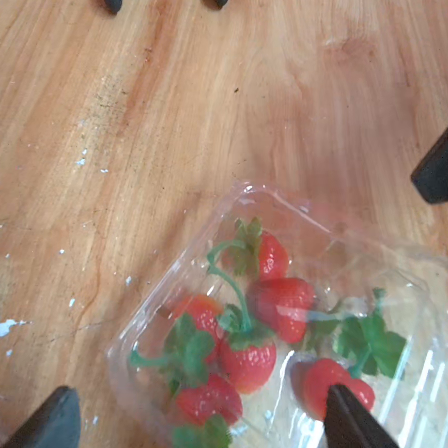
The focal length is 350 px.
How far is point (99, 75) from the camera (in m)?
0.228
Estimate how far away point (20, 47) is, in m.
0.233
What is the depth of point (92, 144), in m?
0.204
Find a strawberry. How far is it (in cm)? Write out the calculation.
Position in the image: (212, 399)
Edges: (186, 418), (237, 391)
Apparent size = √((237 − 186)² + (418 − 391)²) = 58 px
Real size ≈ 2.4 cm
Depth = focal length × real size / apparent size = 350 × 2.4 / 58 = 14.5 cm
